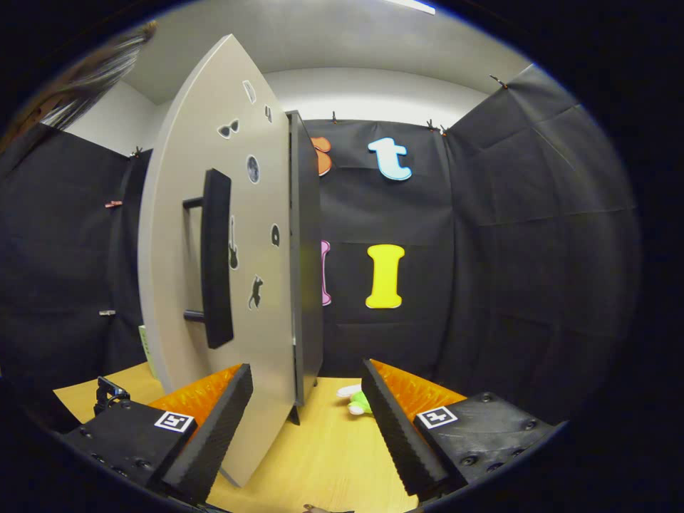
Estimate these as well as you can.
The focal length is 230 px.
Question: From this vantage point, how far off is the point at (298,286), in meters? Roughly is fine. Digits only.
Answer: 0.44

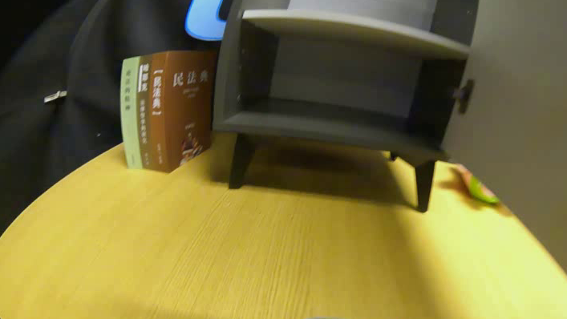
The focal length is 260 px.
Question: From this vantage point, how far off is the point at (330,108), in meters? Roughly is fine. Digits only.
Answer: 0.53

